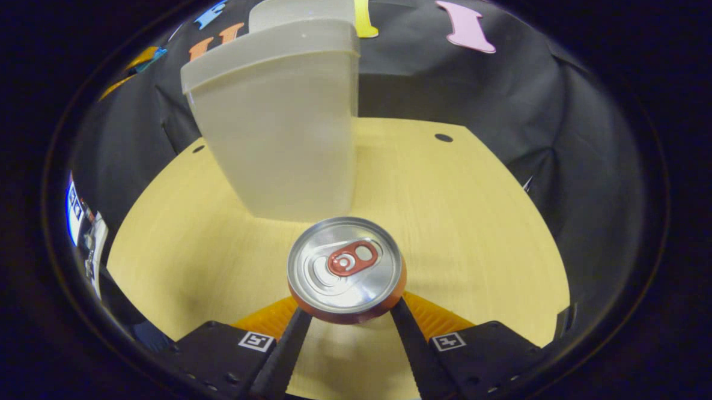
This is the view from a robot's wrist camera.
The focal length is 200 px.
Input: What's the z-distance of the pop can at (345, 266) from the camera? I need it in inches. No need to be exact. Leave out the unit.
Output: 4
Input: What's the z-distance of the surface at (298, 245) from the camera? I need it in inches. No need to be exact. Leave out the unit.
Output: 4
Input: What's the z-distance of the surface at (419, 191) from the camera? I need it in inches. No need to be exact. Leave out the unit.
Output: 13
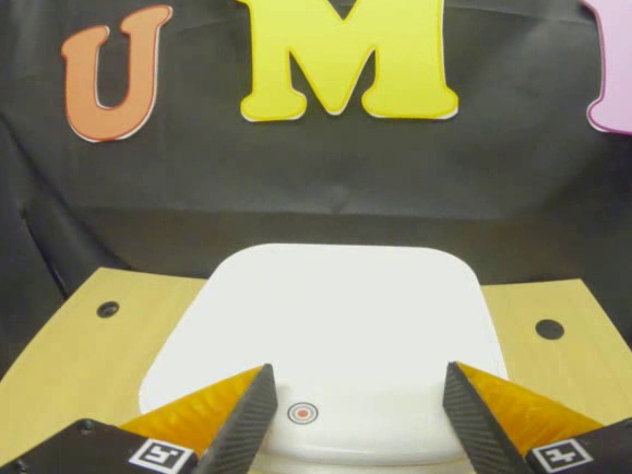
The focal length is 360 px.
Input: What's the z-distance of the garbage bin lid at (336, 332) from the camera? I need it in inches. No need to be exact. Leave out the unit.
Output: 8
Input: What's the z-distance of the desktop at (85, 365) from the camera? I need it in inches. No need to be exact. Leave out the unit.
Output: 18
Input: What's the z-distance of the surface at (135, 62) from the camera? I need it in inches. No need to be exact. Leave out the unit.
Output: 20
